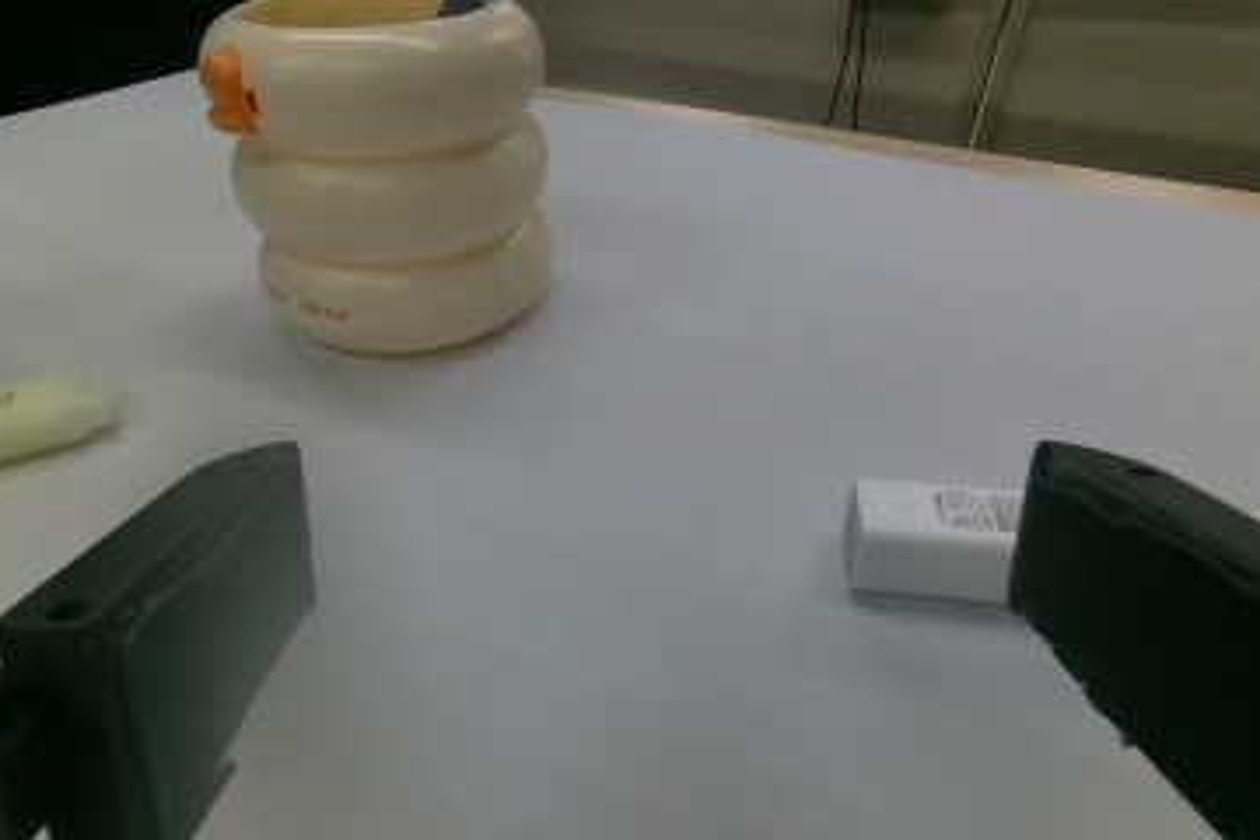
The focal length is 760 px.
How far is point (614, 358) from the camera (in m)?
0.249
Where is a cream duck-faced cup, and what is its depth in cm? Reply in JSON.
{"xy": [372, 96], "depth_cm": 19.8}
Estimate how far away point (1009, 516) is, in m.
0.161
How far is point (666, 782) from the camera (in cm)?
13.8
